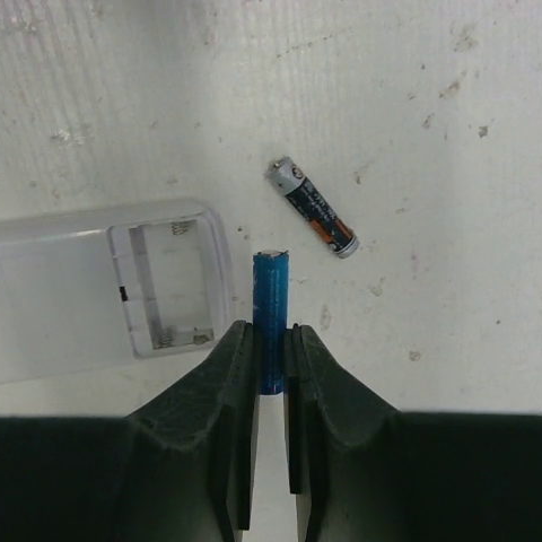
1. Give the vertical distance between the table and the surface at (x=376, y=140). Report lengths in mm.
0 millimeters.
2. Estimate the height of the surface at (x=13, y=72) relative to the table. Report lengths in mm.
0 millimeters.
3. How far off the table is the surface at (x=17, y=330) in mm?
17 millimeters.
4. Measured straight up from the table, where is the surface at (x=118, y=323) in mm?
16 millimeters.
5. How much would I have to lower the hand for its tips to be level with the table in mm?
41 millimeters.
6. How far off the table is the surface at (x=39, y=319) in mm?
17 millimeters.
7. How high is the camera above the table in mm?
174 millimeters.
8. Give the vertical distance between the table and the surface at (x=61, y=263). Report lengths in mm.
16 millimeters.
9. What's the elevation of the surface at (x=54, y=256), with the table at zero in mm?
16 millimeters.
